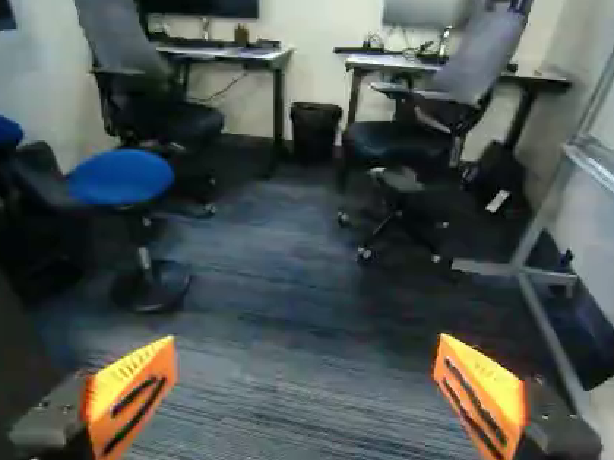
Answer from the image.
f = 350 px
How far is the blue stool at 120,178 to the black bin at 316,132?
1.79 metres
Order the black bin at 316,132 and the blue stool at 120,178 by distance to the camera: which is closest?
the blue stool
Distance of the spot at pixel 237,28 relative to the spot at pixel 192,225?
1.55 metres
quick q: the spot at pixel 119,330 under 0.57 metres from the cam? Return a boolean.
false
